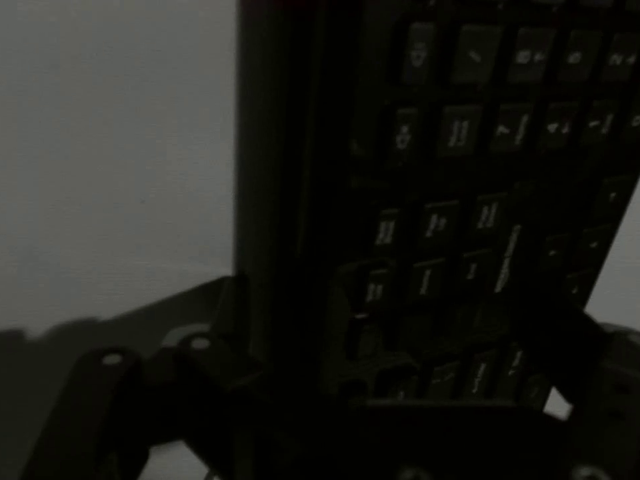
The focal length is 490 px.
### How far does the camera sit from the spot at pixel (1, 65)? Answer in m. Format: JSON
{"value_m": 0.102}

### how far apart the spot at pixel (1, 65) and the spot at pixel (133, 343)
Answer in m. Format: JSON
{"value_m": 0.084}

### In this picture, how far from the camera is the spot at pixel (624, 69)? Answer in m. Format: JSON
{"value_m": 0.150}

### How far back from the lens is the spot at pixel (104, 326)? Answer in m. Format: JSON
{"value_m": 0.140}

